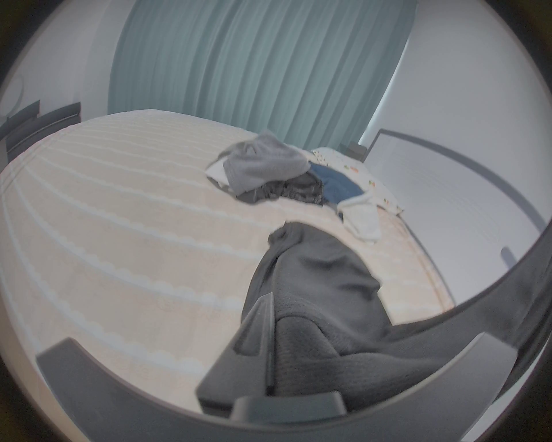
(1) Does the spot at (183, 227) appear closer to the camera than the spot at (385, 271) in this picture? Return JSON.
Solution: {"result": true}
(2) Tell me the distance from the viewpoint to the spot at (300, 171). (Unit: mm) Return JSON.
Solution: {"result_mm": 359}
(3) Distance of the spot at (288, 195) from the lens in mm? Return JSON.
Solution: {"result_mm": 396}
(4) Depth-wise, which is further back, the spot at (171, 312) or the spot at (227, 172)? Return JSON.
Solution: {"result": "spot at (227, 172)"}
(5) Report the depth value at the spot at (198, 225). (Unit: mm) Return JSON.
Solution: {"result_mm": 229}
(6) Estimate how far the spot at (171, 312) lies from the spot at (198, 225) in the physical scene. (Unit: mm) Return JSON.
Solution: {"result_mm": 139}
